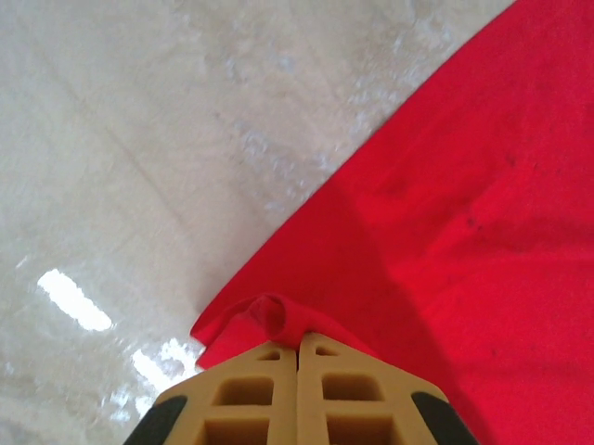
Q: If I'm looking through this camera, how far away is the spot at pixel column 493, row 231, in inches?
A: 7.4 inches.
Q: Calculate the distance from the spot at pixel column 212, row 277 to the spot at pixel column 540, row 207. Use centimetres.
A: 17.5 centimetres.
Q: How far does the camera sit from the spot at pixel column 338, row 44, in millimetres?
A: 165 millimetres.
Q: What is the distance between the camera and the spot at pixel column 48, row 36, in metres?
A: 0.142 metres.
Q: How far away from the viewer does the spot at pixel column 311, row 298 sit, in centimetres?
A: 17.3 centimetres.
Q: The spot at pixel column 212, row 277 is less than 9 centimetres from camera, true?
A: Nope.
